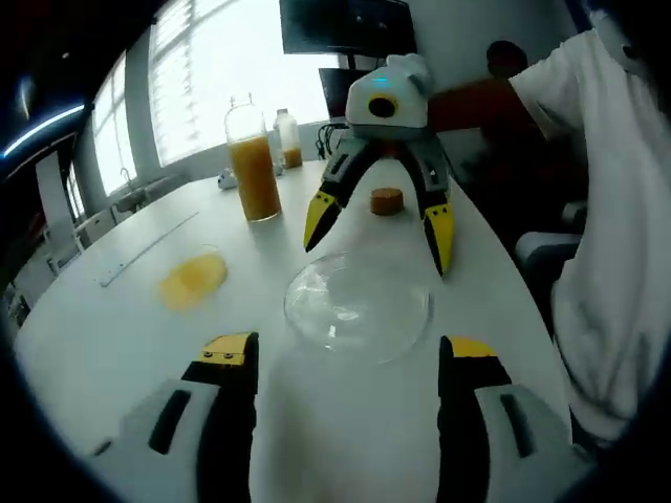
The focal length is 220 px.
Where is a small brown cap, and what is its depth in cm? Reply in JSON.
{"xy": [387, 200], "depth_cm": 29.7}
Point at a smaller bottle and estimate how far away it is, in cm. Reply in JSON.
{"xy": [287, 138], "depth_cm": 67.0}
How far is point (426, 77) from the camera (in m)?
0.152
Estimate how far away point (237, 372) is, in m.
0.073
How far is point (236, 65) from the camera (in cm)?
98.6
